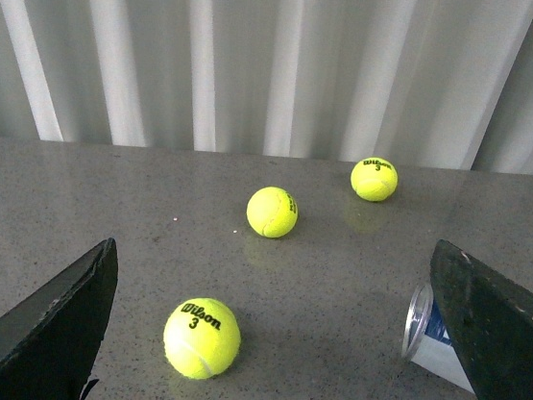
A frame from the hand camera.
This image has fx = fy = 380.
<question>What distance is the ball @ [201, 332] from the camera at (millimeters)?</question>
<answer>324 millimeters</answer>
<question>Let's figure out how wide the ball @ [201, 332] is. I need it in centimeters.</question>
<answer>6.6 centimeters</answer>
